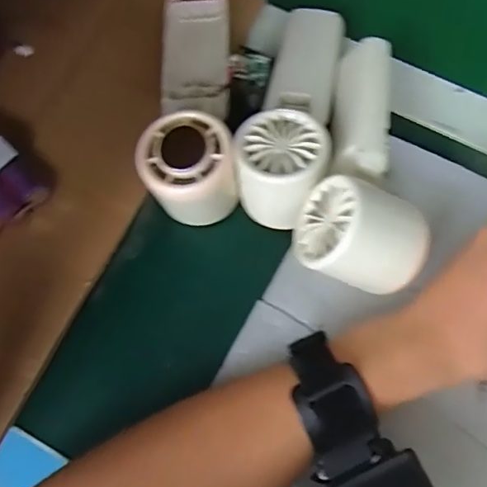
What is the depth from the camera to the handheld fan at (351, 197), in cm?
29.7
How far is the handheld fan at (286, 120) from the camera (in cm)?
33.6
